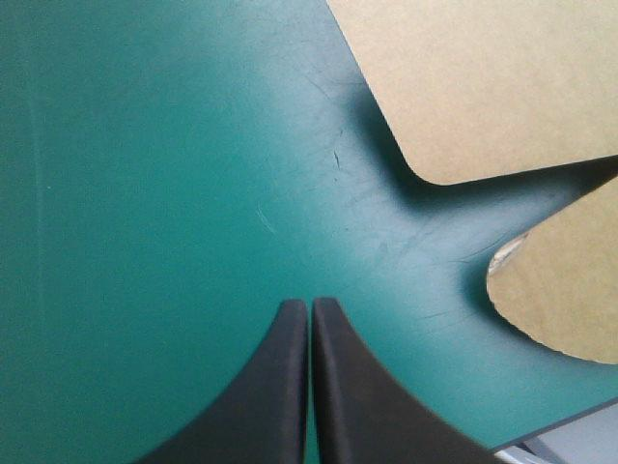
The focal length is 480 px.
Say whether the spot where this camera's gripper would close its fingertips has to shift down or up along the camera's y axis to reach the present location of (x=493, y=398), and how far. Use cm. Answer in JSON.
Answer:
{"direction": "down", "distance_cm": 6.4}

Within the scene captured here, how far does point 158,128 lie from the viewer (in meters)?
0.29

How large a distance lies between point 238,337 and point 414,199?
12.2cm

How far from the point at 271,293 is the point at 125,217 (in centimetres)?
9.8

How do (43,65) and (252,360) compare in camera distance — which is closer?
(252,360)

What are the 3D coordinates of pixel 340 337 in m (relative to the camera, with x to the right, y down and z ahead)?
(0.007, 0.026, 0.094)

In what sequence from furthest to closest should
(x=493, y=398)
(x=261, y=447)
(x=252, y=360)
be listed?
1. (x=493, y=398)
2. (x=252, y=360)
3. (x=261, y=447)

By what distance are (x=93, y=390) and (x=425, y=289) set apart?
0.632ft

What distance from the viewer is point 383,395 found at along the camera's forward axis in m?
0.07

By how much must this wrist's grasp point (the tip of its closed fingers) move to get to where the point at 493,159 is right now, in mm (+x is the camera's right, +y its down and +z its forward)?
(87, -54, 104)

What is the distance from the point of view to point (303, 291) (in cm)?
26.1

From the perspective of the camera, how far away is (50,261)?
0.936ft

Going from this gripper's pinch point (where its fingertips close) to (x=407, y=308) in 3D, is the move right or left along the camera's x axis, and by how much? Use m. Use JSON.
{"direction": "right", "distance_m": 0.052}

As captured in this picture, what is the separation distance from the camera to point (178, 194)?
279 millimetres

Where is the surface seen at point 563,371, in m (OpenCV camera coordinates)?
(0.128, 0.081, 0.239)

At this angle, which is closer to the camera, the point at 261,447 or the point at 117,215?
the point at 261,447

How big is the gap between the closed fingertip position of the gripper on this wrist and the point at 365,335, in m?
0.14

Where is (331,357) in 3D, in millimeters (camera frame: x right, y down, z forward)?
(5, 27, 88)

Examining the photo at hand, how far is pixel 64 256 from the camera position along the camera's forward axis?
28.4 cm

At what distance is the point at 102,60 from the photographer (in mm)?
297

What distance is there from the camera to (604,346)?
0.23m

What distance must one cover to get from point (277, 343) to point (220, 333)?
0.18 metres

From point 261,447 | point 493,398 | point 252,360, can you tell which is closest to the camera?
point 261,447

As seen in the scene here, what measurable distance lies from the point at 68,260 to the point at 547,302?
0.26 meters

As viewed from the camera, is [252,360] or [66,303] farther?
[66,303]

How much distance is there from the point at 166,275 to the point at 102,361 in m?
0.06

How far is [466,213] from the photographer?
25.5 centimetres
